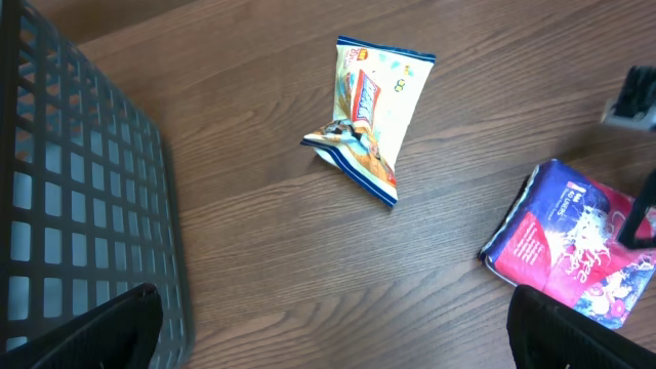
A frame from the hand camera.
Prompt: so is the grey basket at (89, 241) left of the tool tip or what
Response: Yes

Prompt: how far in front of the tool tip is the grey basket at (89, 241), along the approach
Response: 15.0 cm along the approach axis.

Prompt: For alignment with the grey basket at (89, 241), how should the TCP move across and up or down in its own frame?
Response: You'd move 19.5 cm to the left and 8.8 cm down.

